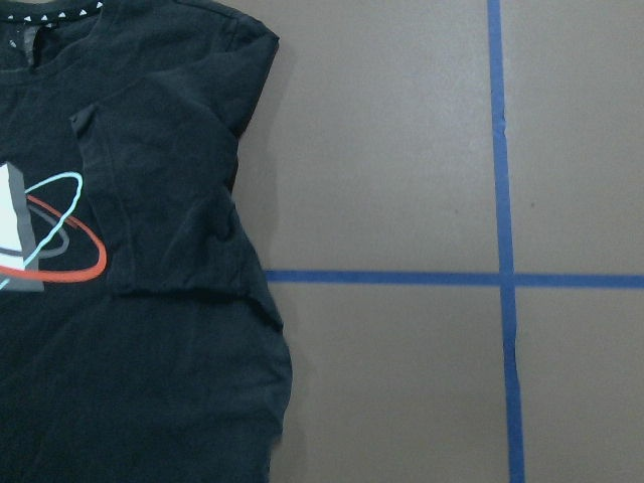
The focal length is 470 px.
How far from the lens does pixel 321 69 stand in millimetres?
397

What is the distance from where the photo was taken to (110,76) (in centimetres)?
42.4

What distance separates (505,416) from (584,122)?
8.81 inches

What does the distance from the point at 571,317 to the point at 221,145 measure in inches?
11.38

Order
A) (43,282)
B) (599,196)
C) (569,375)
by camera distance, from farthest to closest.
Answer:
(43,282), (599,196), (569,375)

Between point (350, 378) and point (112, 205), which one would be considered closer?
point (350, 378)

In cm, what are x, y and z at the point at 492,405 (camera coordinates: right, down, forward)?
(11.4, 11.1, 31.2)

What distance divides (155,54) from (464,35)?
0.272 metres

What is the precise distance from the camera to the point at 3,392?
0.359 meters

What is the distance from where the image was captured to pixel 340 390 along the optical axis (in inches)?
12.96

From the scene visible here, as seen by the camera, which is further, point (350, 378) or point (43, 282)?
point (43, 282)

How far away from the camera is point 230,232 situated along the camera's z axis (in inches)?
14.02

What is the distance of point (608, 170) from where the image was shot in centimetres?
34.0

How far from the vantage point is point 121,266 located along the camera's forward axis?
0.372 m

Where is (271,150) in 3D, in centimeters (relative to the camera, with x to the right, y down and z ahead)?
(-4.3, -7.4, 38.6)

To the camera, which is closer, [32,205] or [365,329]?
[365,329]

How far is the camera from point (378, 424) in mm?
320

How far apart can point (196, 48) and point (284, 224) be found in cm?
18.7

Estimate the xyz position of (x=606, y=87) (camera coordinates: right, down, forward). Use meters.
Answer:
(0.217, -0.117, 0.355)

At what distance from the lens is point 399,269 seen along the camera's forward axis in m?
0.344

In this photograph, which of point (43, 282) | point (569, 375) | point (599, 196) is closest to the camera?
point (569, 375)

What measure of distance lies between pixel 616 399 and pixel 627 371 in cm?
2.0

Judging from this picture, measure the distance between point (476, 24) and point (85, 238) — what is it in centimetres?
36.9
